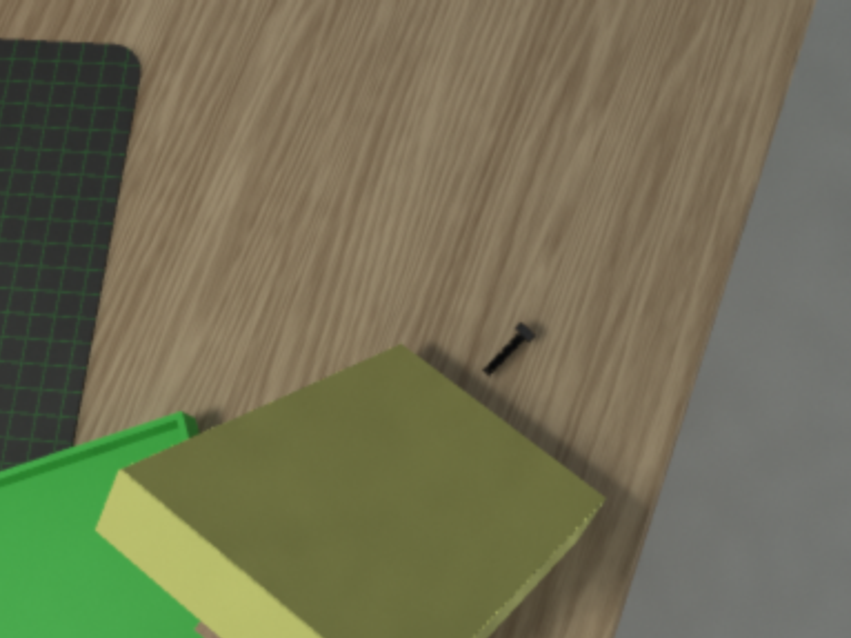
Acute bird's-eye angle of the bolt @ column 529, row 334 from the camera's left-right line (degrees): 45°
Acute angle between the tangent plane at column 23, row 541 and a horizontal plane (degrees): 0°
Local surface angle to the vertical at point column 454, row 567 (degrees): 35°
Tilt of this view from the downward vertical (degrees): 19°
